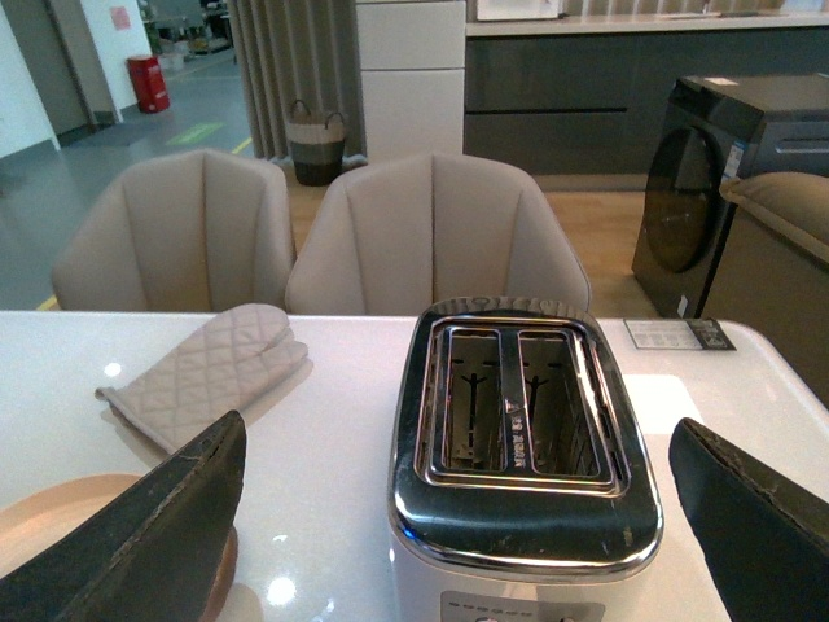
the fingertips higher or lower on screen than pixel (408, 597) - higher
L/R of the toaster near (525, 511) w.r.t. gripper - right
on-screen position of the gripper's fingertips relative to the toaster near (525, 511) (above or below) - above
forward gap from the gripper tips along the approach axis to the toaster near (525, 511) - 0.106 m
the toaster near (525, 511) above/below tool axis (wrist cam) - down by 0.153 m
